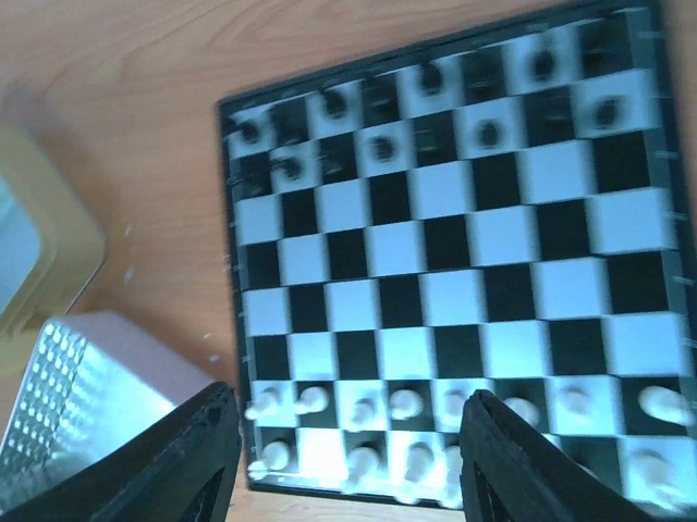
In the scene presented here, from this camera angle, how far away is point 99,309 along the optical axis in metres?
0.373

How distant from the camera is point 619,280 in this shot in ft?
0.731

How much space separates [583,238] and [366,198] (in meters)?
0.126

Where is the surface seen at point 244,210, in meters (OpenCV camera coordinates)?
(-0.074, -0.035, 0.304)

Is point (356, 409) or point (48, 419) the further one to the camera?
point (48, 419)

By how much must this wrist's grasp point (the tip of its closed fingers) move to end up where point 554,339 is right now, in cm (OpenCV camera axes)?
(11.2, 1.2, 13.7)

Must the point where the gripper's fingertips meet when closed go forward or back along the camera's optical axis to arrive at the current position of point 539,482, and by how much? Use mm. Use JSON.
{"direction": "back", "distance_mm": 39}

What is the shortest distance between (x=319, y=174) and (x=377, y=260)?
70mm

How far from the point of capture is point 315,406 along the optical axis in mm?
273

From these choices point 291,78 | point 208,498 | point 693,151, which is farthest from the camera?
point 291,78

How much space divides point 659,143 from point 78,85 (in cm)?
45.2

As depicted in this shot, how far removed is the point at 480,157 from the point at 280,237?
139mm

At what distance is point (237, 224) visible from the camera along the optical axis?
306 millimetres

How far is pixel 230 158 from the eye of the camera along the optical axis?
30.9 centimetres

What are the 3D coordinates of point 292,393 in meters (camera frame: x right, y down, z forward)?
(-0.038, 0.091, 0.288)

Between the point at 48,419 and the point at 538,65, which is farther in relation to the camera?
the point at 48,419

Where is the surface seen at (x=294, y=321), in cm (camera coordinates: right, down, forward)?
(-3.6, 4.2, 28.8)

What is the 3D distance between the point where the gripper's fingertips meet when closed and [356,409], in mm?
183

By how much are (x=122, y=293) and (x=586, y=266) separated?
351 millimetres

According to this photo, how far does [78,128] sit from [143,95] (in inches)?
3.12

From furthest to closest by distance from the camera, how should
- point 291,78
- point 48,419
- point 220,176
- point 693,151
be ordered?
point 48,419 → point 220,176 → point 291,78 → point 693,151

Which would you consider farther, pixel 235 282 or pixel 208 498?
pixel 235 282

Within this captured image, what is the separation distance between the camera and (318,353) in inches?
11.07

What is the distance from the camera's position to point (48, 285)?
1.126 ft

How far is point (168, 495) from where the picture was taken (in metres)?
0.062

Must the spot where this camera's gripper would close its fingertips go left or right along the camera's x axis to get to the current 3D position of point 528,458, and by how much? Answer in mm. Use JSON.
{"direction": "right", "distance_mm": 25}

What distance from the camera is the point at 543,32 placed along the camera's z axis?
0.775 feet
